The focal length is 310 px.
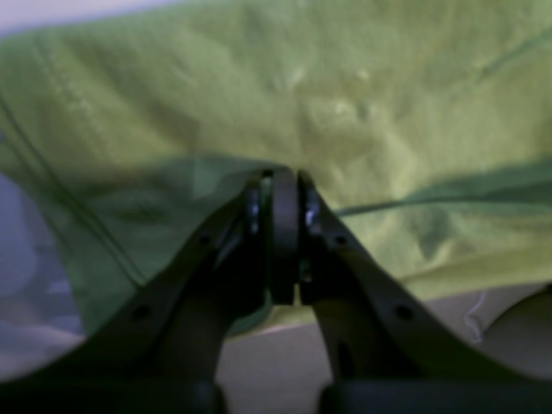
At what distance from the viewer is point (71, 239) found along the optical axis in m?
0.134

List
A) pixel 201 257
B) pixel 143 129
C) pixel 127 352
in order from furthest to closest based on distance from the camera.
pixel 143 129 > pixel 201 257 > pixel 127 352

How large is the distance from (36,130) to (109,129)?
0.076ft

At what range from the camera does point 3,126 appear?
10.6 cm

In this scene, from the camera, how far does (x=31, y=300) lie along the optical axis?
5.97 inches

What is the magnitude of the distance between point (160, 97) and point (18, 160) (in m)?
0.058

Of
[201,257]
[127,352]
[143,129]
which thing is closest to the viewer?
[127,352]

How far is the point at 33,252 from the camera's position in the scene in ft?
0.448

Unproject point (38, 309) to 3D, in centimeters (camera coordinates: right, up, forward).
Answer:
(-12.0, -5.2, 15.5)

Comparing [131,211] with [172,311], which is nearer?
[172,311]

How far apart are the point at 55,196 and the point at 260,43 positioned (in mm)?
97

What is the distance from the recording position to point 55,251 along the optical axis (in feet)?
0.449

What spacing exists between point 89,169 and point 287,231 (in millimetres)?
79

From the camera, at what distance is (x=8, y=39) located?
9.4 centimetres

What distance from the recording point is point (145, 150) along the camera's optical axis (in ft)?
0.391

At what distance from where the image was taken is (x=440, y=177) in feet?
0.448

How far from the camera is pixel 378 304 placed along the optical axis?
2.50 inches

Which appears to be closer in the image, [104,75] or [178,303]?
[178,303]

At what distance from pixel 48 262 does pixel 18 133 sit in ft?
0.204

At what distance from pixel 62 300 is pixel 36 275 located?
0.059ft

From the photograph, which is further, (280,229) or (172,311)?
(280,229)

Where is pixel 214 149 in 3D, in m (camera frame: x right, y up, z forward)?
(-0.024, 0.023, 0.124)

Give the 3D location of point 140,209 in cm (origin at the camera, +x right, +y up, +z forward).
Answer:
(-5.7, -0.1, 13.2)
